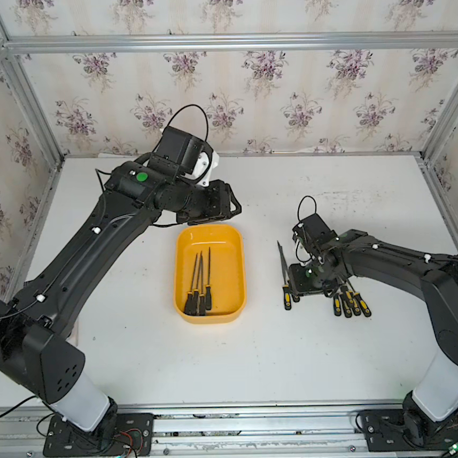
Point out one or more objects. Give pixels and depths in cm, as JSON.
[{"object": "aluminium mounting rail", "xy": [306, 432], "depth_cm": 76.4}]
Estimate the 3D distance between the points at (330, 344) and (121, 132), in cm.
83.2
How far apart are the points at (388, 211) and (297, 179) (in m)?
0.270
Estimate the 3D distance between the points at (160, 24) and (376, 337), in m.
0.896
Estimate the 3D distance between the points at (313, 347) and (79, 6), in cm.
94.9
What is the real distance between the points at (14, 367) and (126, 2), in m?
0.796
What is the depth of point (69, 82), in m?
1.069
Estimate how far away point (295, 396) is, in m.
0.805
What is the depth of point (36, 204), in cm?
115.9
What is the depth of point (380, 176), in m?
1.191
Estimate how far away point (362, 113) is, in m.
1.176
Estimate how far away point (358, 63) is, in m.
1.051
